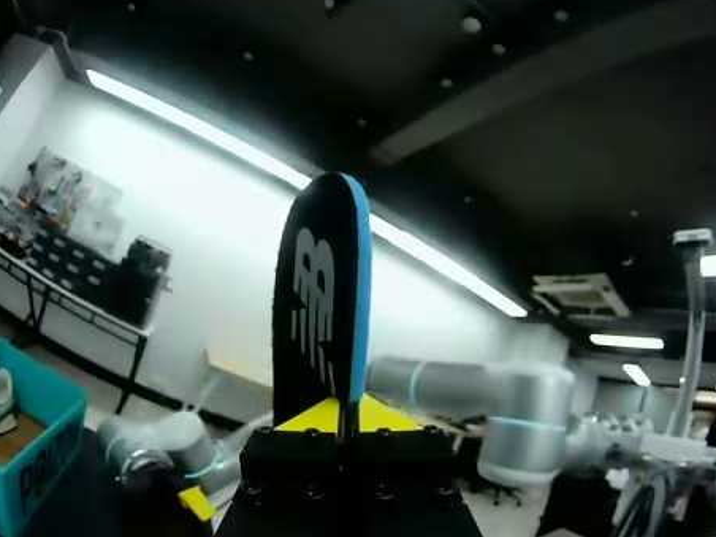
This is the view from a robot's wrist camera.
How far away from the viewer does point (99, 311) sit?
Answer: 1.94 metres
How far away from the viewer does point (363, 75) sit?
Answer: 2.43 metres
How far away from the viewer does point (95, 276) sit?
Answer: 2.03 metres
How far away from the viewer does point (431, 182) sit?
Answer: 3.68 metres
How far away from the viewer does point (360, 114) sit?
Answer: 2.93 metres
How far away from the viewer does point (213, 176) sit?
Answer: 2.91 metres
